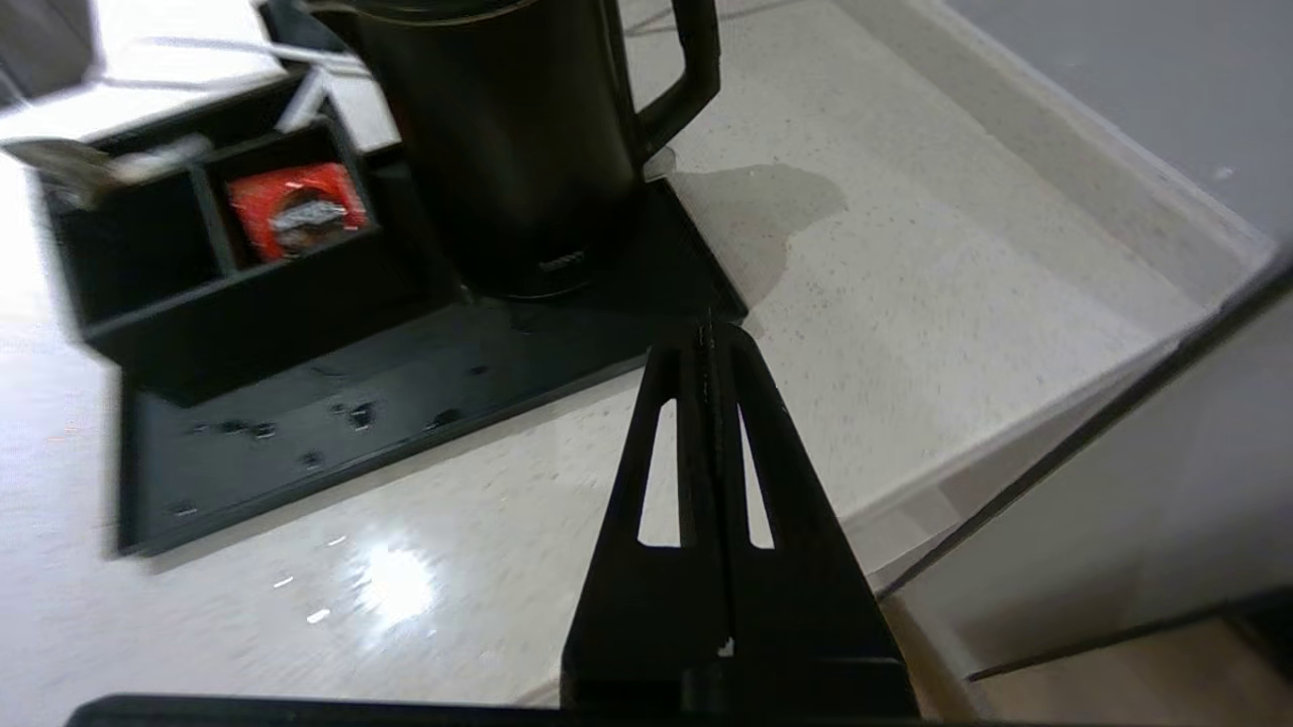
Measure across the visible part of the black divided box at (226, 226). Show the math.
Physical size ≈ 15.9 cm
Opposite edges: (183, 112), (281, 368)
Size in pixels = √((281 - 183)² + (368 - 112)²) = 274 px
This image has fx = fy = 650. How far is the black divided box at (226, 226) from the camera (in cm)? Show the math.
Distance = focal length · physical size / size in pixels = 650 · 15.9 / 274 = 37.7 cm
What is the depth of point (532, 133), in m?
0.310
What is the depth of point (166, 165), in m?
0.366
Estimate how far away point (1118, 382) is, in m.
0.376
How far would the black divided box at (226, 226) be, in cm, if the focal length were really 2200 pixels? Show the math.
Distance = focal length · physical size / size in pixels = 2200 · 15.9 / 274 = 127.7 cm
